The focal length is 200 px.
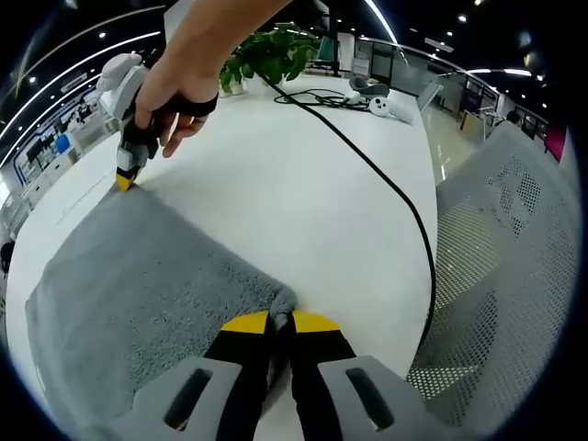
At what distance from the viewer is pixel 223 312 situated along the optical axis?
11.5 cm

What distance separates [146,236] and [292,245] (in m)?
0.15

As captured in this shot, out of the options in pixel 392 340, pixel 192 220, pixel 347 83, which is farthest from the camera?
pixel 347 83

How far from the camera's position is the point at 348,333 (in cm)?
11.6

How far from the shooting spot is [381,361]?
0.10 meters

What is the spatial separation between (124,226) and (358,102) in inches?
25.88

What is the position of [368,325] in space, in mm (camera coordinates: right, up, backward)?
(57, -75, -118)

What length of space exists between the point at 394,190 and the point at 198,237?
230 millimetres

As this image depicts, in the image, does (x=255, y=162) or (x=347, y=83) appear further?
(x=347, y=83)

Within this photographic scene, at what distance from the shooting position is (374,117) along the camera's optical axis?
17.27 inches

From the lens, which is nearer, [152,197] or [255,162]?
[152,197]

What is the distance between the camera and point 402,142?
0.33 metres

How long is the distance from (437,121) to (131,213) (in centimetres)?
565.0

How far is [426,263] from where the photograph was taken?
0.15 m

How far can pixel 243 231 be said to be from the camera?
17.9 cm

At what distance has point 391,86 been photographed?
15.404ft

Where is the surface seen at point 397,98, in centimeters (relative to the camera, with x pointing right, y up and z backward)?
(59.1, 68.0, -78.3)

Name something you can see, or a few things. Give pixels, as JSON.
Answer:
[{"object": "black cable", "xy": [389, 183]}, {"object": "potted plant", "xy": [271, 55]}]
